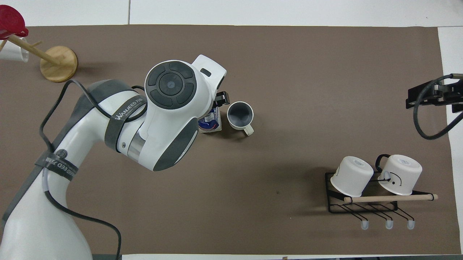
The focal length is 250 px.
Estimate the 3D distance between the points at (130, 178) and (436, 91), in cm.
83.4
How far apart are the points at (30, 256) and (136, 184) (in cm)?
56.8
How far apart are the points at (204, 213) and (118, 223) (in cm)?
28.2
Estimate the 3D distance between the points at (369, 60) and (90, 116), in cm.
89.9
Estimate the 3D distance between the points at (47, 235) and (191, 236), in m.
0.57
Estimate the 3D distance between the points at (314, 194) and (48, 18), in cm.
114.7
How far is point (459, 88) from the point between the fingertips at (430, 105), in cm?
11.7
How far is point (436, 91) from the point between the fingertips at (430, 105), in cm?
12.0
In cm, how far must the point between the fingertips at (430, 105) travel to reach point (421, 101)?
19.1
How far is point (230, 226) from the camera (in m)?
0.82
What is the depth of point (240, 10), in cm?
91.1
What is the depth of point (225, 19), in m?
0.91
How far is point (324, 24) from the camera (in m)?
0.90
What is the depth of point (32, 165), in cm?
84.4
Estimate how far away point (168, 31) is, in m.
0.89
